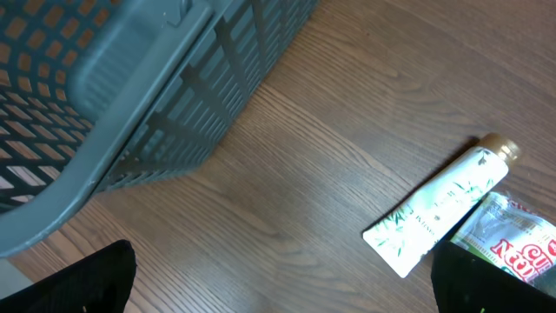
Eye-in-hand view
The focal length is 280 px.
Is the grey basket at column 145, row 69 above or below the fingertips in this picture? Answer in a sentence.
The grey basket at column 145, row 69 appears above the fingertips in the picture.
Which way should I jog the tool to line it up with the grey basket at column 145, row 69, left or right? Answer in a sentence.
Relative to my fingers, the grey basket is on my left.
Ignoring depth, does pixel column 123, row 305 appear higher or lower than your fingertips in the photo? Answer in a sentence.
In the photo, pixel column 123, row 305 appears lower than the fingertips.
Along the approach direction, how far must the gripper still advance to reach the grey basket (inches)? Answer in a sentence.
Counting only the direction the gripper points, the grey basket is ahead of the jaw tips by 2.7in.
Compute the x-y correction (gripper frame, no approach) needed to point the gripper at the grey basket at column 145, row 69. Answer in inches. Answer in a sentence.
The alignment correction needed for the grey basket at column 145, row 69 in the end effector's frame is 2.5in left and 2.0in up.
